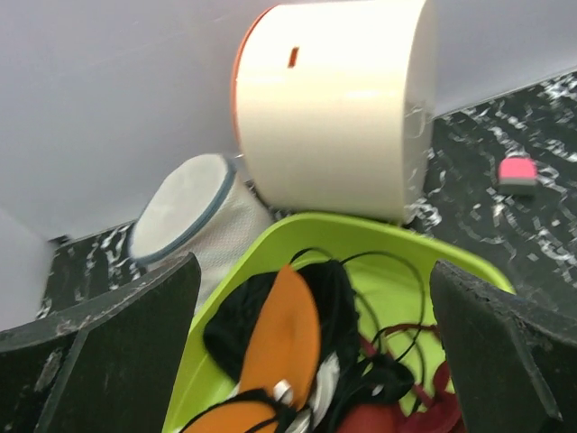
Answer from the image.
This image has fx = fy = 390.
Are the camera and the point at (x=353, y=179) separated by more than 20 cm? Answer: Yes.
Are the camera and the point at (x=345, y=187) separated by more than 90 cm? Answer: No.
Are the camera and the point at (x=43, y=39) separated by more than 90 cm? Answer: No.
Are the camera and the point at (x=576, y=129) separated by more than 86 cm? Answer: No.
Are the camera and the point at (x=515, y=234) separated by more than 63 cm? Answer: No.
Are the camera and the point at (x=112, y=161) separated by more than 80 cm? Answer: No.
